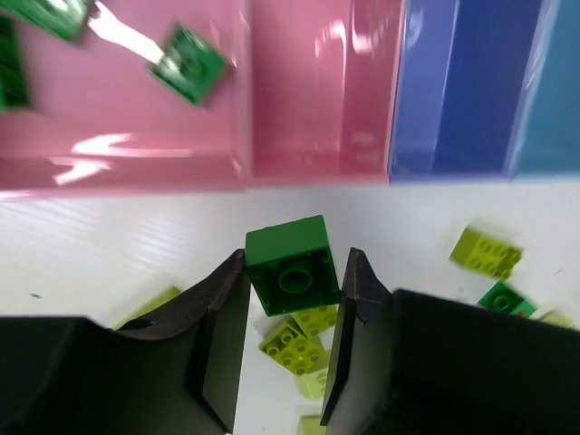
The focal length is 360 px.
- Considering only the dark green brick seen at 288,256 and the light green brick seen at 285,344, is the light green brick seen at 285,344 in the background or the foreground? Format: JSON
- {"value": "the background"}
- If a depth cutoff kept only the closer of the light green brick seen at 285,344 and the dark green brick seen at 288,256, would the light green brick seen at 285,344 be cut out? Format: JSON
- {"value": "yes"}
